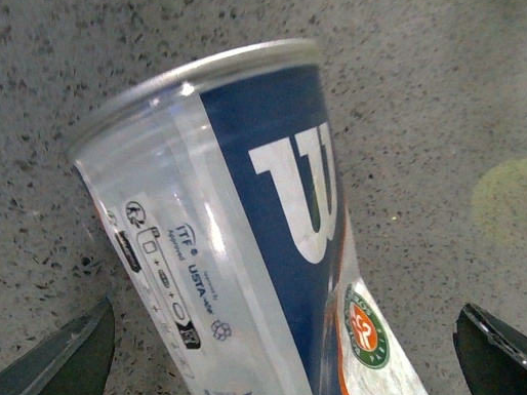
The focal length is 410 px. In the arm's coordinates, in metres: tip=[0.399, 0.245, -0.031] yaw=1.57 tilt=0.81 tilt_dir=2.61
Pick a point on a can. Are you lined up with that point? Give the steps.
Can: pixel (207, 165)
Spot straight below the gripper: (277, 313)
Error right in the image ≈ -0.027 m
Error up in the image ≈ 0.029 m
Image right, in the arm's axes = (cos(yaw), sin(yaw)) = (cos(1.57), sin(1.57)) = (0.001, 1.000)
Image up, in the arm's axes = (-sin(yaw), cos(yaw)) = (-1.000, 0.001)
Move = error right × image right + error up × image up = -0.027 × (0.001, 1.000) + 0.029 × (-1.000, 0.001) = (-0.029, -0.027) m
Goal = tip + move = (0.399, 0.245) + (-0.029, -0.027) = (0.370, 0.218) m
Length of the move = √((-0.029)² + (-0.027)²) = 0.040 m
Lined up (within 0.02 m)? 0.040 ≥ 0.02, so no
